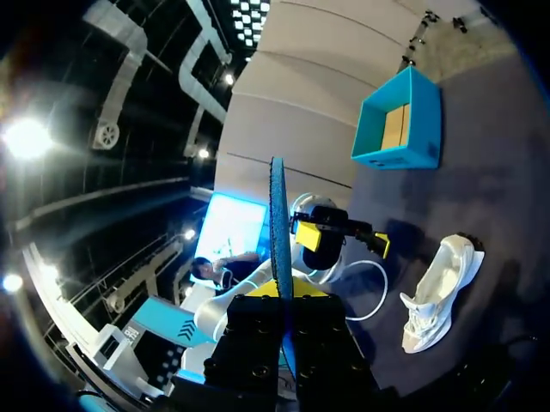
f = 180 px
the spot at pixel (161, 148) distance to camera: 12.5ft
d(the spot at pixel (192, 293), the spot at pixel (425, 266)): 12.5ft
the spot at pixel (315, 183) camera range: 6.5ft
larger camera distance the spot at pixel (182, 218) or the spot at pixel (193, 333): the spot at pixel (182, 218)
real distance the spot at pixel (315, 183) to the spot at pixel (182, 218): 17.0ft
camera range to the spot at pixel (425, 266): 1.2ft
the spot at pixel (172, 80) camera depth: 9.9ft
